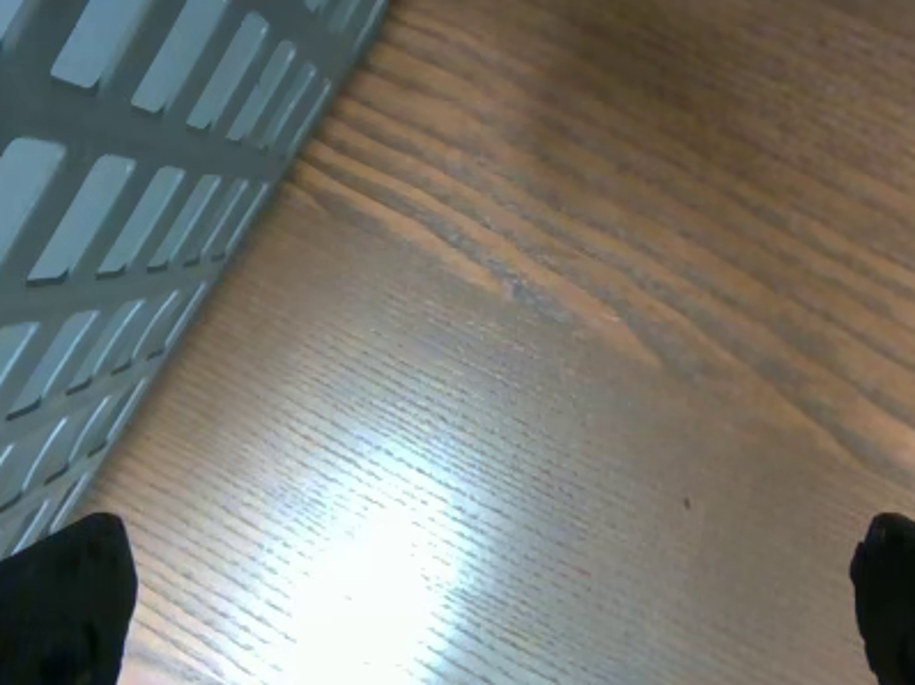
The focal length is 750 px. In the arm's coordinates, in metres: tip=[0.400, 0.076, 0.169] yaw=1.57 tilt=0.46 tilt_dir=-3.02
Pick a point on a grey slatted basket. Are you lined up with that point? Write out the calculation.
Grey slatted basket: at (54, 54)
Where the gripper would land: (513, 386)
Offset right in the picture ≈ -0.068 m
Offset up in the picture ≈ 0.071 m
Picture right, in the arm's axes = (cos(yaw), sin(yaw)) = (cos(1.57), sin(1.57)) = (0.001, 1.000)
Picture up, in the arm's axes = (-sin(yaw), cos(yaw)) = (-1.000, 0.001)
Move = offset right · picture right + offset up · picture up = -0.068 · (0.001, 1.000) + 0.071 · (-1.000, 0.001) = (-0.071, -0.068) m
Goal = tip + move = (0.400, 0.076) + (-0.071, -0.068) = (0.329, 0.008) m
Distance to move = √((-0.071)² + (-0.068)²) = 0.098 m
Lined up (within 0.02 m)? 0.098 ≥ 0.02, so no
